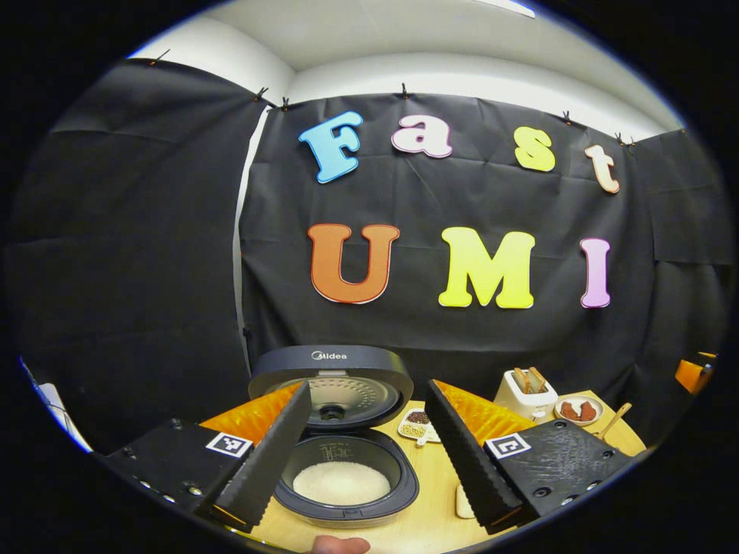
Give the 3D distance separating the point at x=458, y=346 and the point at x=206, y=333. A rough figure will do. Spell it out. eight hundred fifty-five millimetres
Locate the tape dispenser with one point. not in this picture
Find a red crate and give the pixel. no red crate in this image
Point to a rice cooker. x=341, y=454
